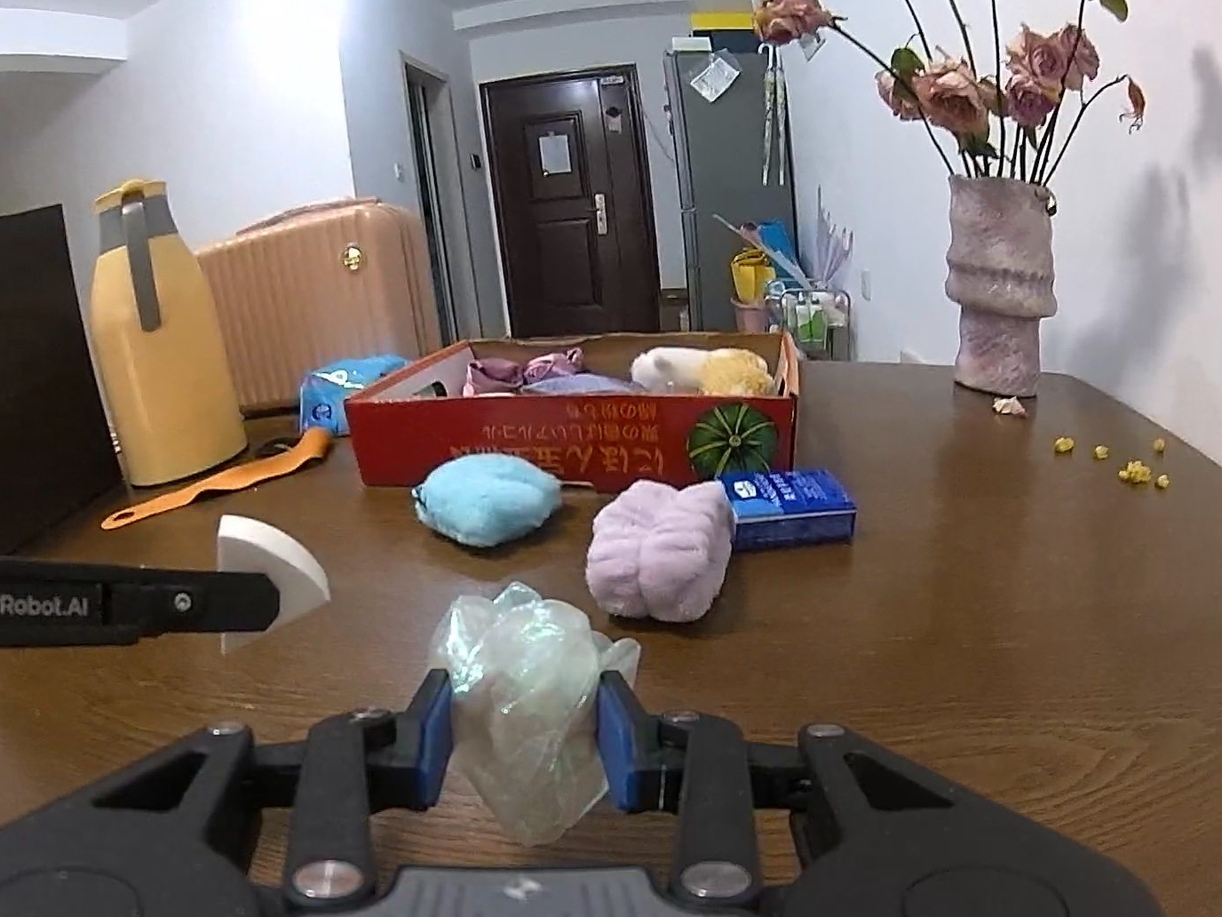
Horizontal move in the image needed to bring the blue tissue pack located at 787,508 to the light blue soft pouch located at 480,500: left.
If the blue tissue pack were picked up and set down at the red box located at 599,440, it would have traveled across the image to the left.
Pushing the pink-purple cloth located at 658,556 to the red box located at 599,440 moves it, in depth from the camera, farther
The position of the light blue soft pouch located at 480,500, relative to the pink-purple cloth located at 658,556 in the camera's left/right, up/down and forward/back directions, is 84 mm to the left, 28 mm up and 93 mm forward.
